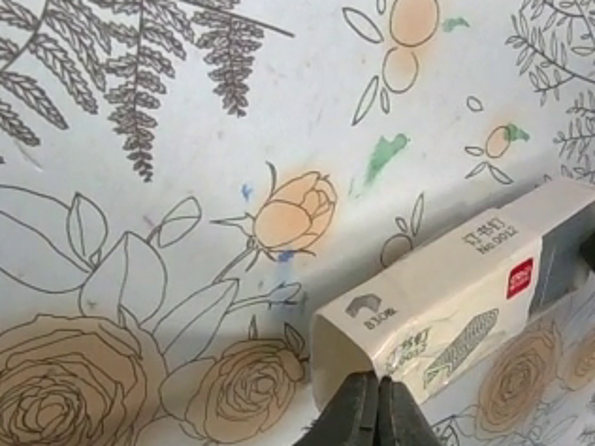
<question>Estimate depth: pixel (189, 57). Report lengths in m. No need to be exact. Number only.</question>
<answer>0.12</answer>
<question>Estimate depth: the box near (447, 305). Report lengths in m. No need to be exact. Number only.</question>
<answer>0.15</answer>
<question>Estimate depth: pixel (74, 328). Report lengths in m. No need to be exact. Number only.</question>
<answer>0.13</answer>
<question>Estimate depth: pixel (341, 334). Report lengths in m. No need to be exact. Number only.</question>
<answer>0.14</answer>
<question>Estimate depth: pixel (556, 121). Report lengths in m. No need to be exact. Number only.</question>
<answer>0.18</answer>
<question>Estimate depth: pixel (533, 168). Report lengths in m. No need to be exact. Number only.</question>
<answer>0.19</answer>
